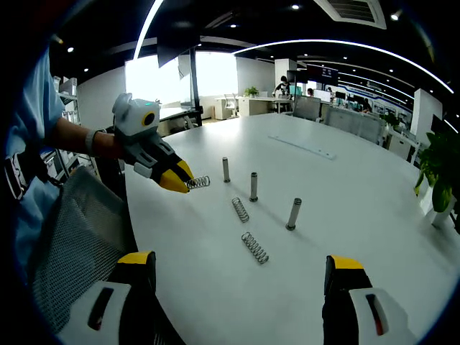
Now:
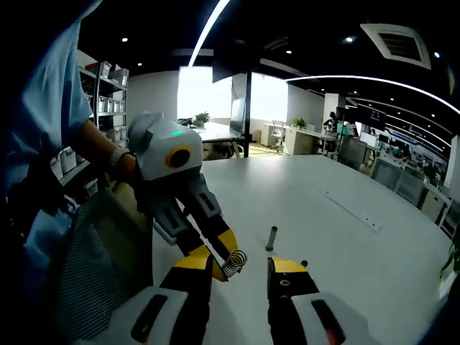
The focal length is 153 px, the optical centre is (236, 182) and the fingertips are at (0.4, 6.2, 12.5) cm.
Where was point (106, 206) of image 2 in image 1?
[88, 179]
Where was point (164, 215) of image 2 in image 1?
[142, 157]
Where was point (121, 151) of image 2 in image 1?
[94, 130]
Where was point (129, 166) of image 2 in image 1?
[103, 139]
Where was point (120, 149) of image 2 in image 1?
[93, 130]
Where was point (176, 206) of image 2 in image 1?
[147, 151]
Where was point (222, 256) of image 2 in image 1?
[183, 177]
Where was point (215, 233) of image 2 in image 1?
[175, 162]
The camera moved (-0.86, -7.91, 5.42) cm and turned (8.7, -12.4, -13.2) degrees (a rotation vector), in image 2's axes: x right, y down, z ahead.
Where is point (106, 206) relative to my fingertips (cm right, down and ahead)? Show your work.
Match in image 1: (88, 179)
Lens distortion: too large to triangulate
Depth by eye ≈ 20.9 cm
Right of the camera ≈ -24.7 cm
Down from the camera ≈ 4.5 cm
Offset = (right, down, depth) - fingertips = (-24.7, 4.5, 20.9) - (0.4, 6.2, 12.5) = (-25.1, -1.7, 8.4) cm
Between the fingers? no
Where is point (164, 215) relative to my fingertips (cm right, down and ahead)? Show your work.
Match in image 1: (142, 157)
Lens distortion: too large to triangulate
Depth by eye ≈ 14.6 cm
Right of the camera ≈ -7.6 cm
Down from the camera ≈ 3.5 cm
Offset = (right, down, depth) - fingertips = (-7.6, 3.5, 14.6) - (0.4, 6.2, 12.5) = (-8.0, -2.7, 2.1) cm
Between the fingers? no
